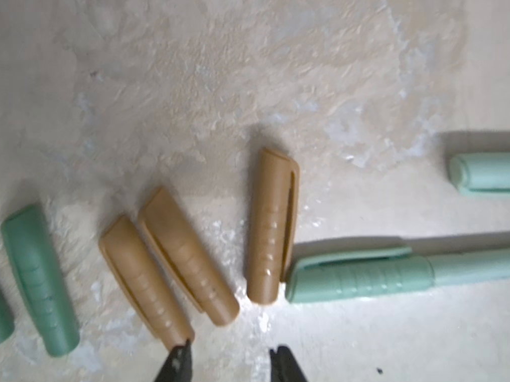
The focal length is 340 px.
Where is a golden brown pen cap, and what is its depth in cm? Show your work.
Position in the image: (278, 170)
Edges: (264, 304), (279, 152)
Span in pixels = √((279 − 264)² + (304 − 152)²) = 153 px
Physical span ≈ 5.8 cm
Distance = focal length × physical span ÷ span in pixels = 340 × 5.8 ÷ 153 = 12.9 cm
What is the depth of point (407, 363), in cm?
16.0
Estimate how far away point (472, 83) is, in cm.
12.7
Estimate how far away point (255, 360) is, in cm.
15.5
